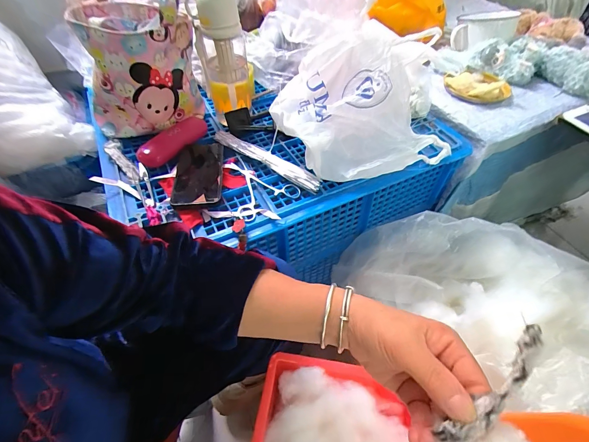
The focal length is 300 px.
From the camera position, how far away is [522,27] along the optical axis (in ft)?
2.719

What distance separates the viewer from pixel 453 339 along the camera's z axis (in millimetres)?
240

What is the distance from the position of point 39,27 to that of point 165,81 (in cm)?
67.2

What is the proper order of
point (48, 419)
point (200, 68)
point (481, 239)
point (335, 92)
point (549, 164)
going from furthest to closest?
1. point (549, 164)
2. point (200, 68)
3. point (481, 239)
4. point (335, 92)
5. point (48, 419)

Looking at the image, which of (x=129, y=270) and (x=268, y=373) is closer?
(x=129, y=270)

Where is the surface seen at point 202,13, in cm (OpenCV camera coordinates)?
(-14.7, -33.1, 48.3)

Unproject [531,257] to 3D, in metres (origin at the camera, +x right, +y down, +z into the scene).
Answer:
(0.430, 0.067, 0.550)

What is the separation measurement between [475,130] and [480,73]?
212 millimetres

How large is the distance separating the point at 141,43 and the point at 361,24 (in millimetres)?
347

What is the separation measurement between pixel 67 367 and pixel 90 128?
75.9 cm

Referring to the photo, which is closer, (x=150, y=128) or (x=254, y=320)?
(x=254, y=320)

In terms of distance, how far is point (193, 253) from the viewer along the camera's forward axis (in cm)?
34.1

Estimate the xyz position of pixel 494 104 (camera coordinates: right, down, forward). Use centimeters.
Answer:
(43.7, -25.3, 66.1)

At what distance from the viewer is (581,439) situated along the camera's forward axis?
0.934 feet

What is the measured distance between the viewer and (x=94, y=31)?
1.509 ft

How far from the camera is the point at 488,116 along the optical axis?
2.089 feet

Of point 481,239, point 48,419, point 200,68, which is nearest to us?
point 48,419

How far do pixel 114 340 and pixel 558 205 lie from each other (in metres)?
1.400

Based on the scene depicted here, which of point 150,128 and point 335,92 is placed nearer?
point 335,92

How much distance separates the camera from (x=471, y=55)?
760 millimetres

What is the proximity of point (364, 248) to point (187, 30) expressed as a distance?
497 millimetres

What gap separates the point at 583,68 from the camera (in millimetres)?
645

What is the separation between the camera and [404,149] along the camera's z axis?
0.503 metres
